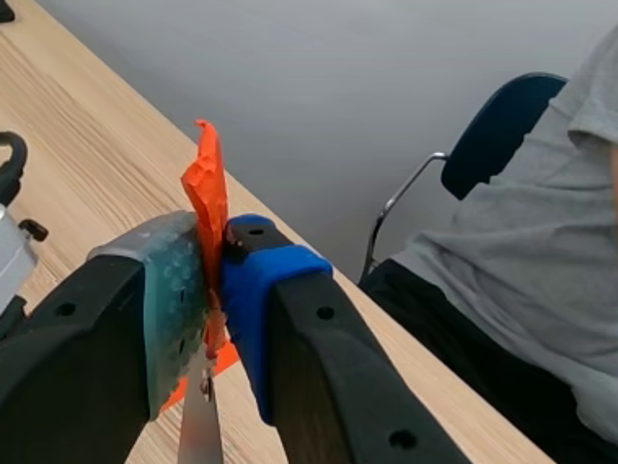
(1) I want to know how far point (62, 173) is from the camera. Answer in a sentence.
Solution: From where the picture was taken, point (62, 173) is about 582 mm away.
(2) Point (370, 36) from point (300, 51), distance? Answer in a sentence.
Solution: Measured in 3D, the distance from point (370, 36) to point (300, 51) is 102 mm.
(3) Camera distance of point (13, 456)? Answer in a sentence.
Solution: From the look of it, point (13, 456) is 69 mm from the camera.
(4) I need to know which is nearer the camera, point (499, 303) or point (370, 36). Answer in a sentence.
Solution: Of point (499, 303) and point (370, 36), the one in front from the camera's view is point (499, 303).
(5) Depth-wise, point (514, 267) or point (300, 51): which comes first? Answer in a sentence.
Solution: In the depth comparison of point (514, 267) and point (300, 51), the closer one is point (514, 267).
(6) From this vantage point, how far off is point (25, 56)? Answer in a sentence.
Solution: The distance between the camera and point (25, 56) comes out to 685 mm.
